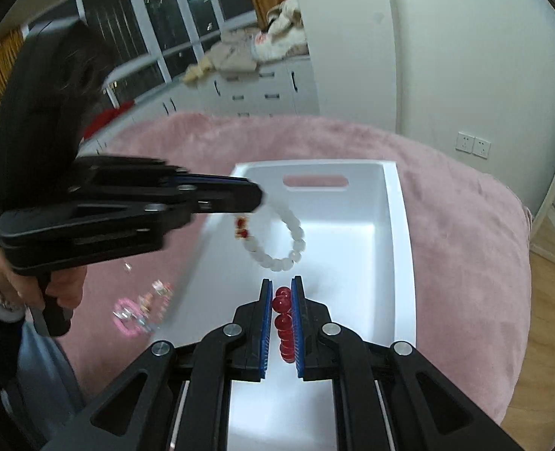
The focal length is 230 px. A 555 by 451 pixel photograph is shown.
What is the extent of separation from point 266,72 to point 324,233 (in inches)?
58.35

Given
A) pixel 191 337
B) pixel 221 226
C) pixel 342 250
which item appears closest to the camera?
pixel 191 337

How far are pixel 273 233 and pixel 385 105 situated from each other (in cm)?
83.1

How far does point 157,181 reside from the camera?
0.431 feet

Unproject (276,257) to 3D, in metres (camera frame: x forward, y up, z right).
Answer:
(0.293, -0.040, -0.001)

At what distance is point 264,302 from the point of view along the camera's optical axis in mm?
97

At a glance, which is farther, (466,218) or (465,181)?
(465,181)

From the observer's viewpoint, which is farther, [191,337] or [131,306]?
[131,306]

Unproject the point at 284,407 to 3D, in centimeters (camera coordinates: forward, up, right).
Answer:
(17.2, -17.5, 0.6)

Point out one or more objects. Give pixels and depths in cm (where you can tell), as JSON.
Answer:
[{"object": "red bead bracelet", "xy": [284, 323]}, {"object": "box", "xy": [392, 246], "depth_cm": 15.8}, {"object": "white dresser", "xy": [260, 88], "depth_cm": 146.6}, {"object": "pink fuzzy blanket", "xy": [464, 231], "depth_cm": 22.2}]

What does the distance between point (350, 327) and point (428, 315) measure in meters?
0.083

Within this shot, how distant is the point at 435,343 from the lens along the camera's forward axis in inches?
6.25

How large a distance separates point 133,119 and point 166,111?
323mm

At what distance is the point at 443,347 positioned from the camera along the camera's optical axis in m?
0.151

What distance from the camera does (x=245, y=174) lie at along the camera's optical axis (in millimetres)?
264

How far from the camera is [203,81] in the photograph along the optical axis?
5.565 feet

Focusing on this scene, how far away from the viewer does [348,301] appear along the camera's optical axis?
0.763 ft

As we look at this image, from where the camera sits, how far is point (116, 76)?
1568 mm
